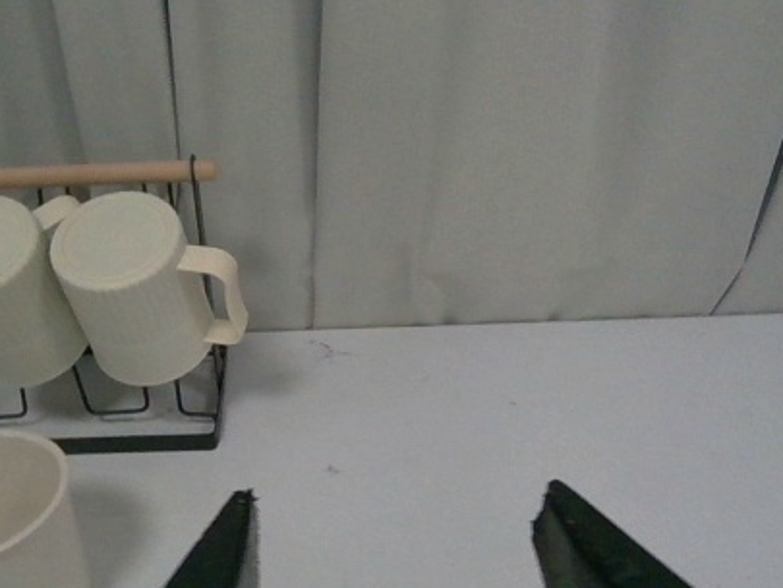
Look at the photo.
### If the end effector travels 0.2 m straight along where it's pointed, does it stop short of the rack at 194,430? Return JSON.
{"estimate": true}

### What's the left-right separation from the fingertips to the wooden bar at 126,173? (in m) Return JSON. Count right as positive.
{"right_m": -0.118}

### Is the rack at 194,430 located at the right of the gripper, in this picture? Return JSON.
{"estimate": false}

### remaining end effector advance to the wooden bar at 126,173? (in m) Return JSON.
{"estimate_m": 0.387}

